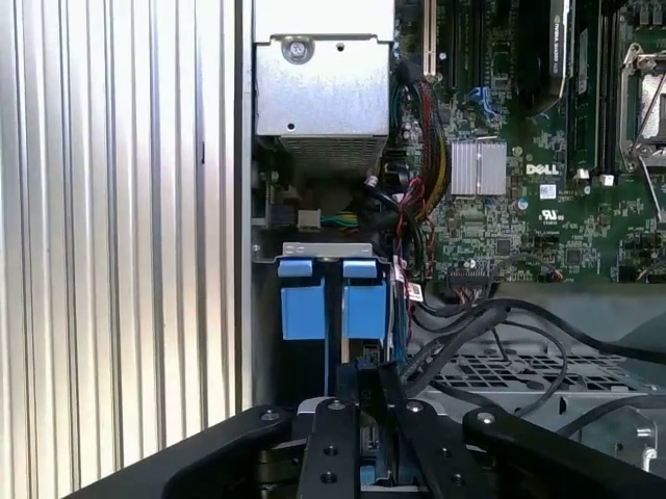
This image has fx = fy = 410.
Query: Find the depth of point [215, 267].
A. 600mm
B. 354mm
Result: B
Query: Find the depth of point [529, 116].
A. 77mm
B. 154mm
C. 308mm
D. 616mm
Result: C
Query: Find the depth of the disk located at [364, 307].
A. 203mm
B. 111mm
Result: A
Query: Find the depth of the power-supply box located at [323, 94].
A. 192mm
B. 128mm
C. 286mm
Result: A
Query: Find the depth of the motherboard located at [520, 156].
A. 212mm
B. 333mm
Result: B
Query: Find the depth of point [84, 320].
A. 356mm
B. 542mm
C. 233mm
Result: A
